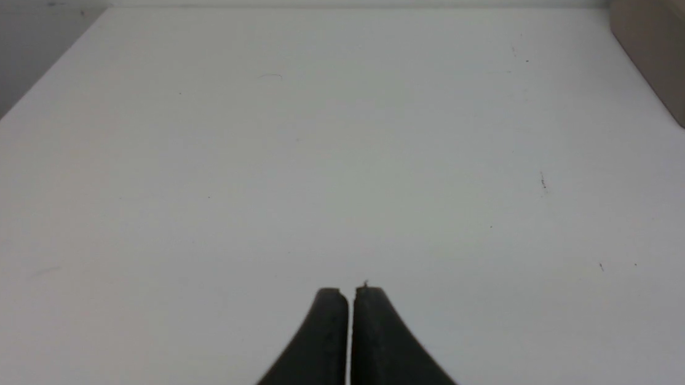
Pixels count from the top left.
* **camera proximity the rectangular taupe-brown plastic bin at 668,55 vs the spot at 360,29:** rectangular taupe-brown plastic bin at 668,55
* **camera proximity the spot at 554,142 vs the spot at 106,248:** spot at 106,248
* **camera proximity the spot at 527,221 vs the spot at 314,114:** spot at 527,221
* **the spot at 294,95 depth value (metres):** 0.444
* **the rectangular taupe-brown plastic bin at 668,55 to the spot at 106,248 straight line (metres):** 0.385
